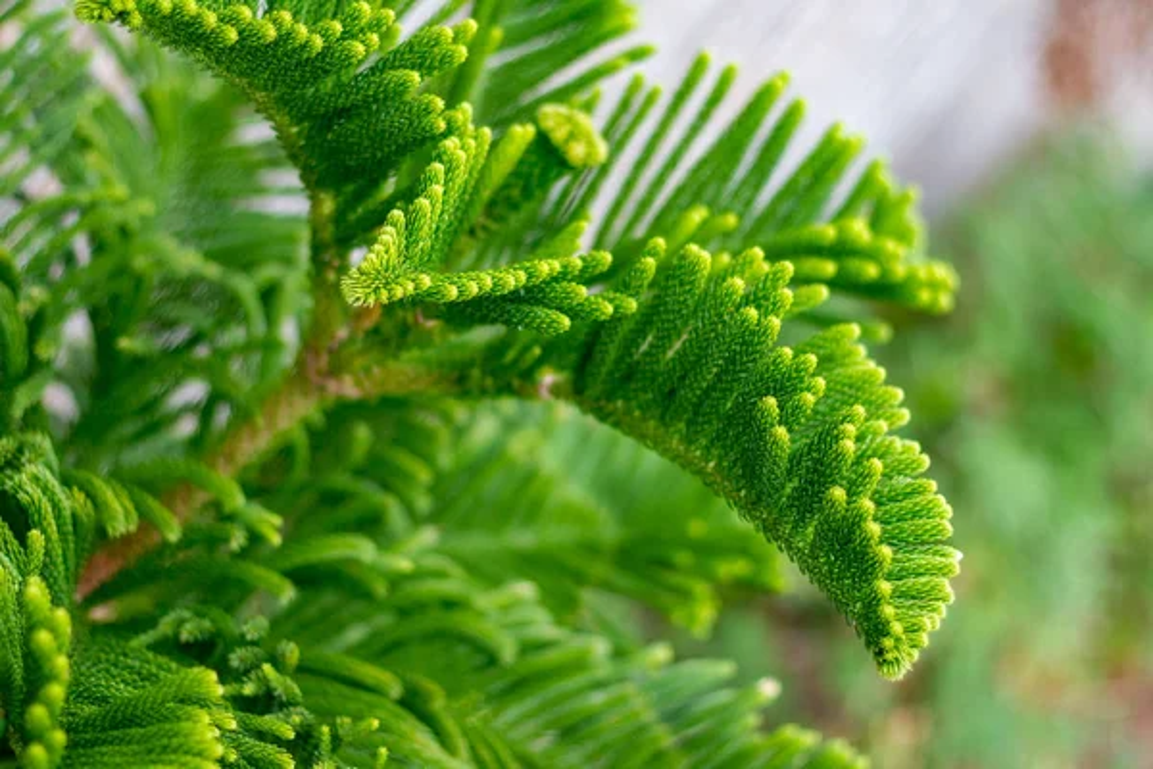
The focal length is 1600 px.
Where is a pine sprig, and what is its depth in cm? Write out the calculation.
Location: (775, 433)
Edges: (621, 279), (944, 610)
Span in the image = √((944 − 621)² + (610 − 279)²) = 462 px
Actual span ≈ 13.1 cm
Distance from the camera = focal length × actual span / span in the image = 1600 × 13.1 / 462 = 45.4 cm
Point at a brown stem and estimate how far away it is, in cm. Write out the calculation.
Location: (220, 462)
Edges: (77, 593), (314, 383)
Span in the image = √((314 − 77)² + (593 − 383)²) = 317 px
Actual span ≈ 10.7 cm
Distance from the camera = focal length × actual span / span in the image = 1600 × 10.7 / 317 = 54.0 cm
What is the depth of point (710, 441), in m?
0.466
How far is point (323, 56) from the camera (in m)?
0.441
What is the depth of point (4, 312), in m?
0.501
